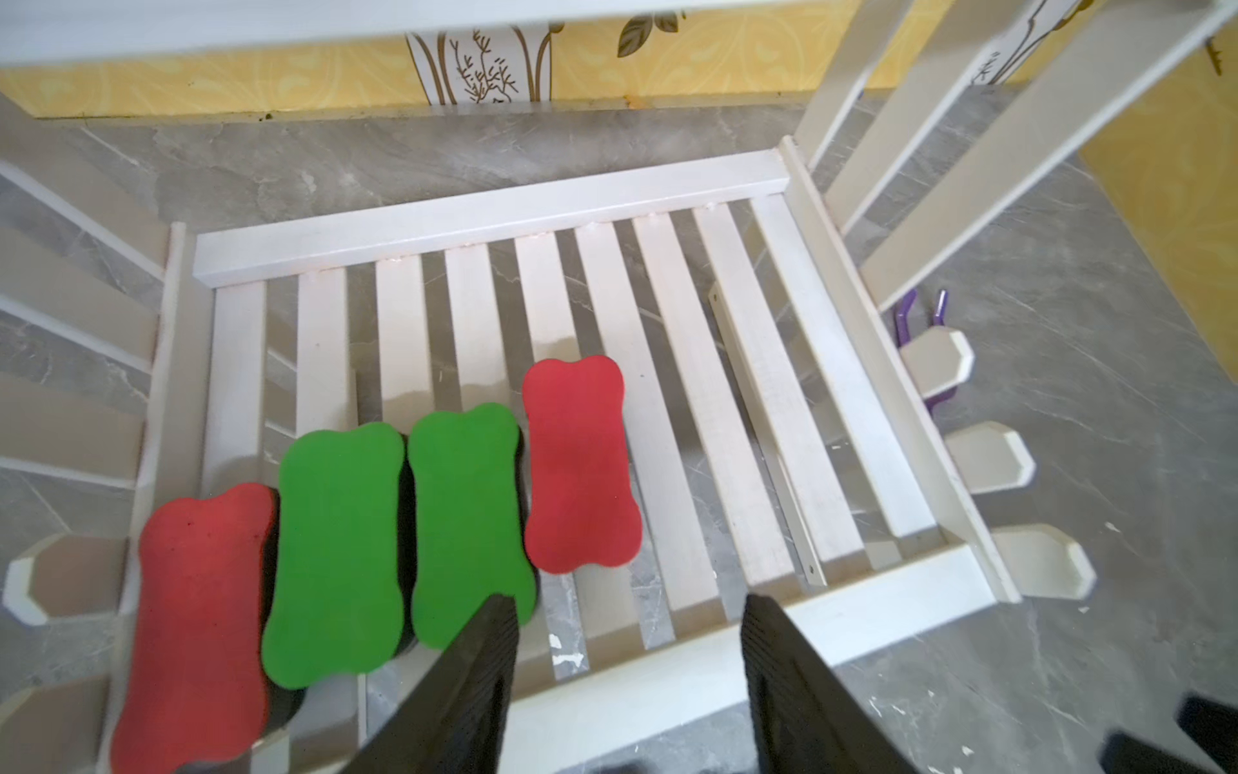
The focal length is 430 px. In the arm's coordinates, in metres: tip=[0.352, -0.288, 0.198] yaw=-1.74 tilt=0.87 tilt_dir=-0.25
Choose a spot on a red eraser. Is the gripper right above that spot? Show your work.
Red eraser: pixel (582, 527)
Going straight down, the gripper lands at: (606, 600)
Gap right in the picture ~ -0.010 m
Gap up in the picture ~ 0.022 m
Picture right, in the arm's axes = (cos(yaw), sin(yaw)) = (cos(-1.74), sin(-1.74)) = (-0.168, -0.986)
Picture up, in the arm's axes = (-sin(yaw), cos(yaw)) = (0.986, -0.168)
Move = gap right * picture right + gap up * picture up = -0.010 * (-0.168, -0.986) + 0.022 * (0.986, -0.168) = (0.023, 0.006) m
Target = tip + move = (0.352, -0.288) + (0.023, 0.006) = (0.375, -0.282) m
Length of the move = sqrt(0.023**2 + 0.006**2) = 0.024 m
Lined up (within 0.02 m)? 0.024 >= 0.02, so no
